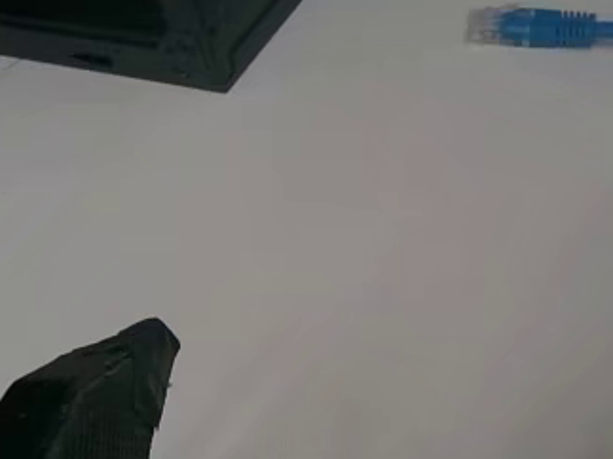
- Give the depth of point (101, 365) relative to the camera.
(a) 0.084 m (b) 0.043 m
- (a) 0.084 m
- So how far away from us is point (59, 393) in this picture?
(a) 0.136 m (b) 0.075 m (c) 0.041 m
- (b) 0.075 m
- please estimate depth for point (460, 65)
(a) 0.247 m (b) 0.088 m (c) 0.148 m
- (a) 0.247 m
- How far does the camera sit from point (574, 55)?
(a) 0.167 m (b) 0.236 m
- (b) 0.236 m
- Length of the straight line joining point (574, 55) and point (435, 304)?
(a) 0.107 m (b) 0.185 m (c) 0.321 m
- (a) 0.107 m
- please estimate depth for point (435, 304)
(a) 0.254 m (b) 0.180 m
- (b) 0.180 m
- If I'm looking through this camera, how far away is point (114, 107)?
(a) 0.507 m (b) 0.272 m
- (b) 0.272 m
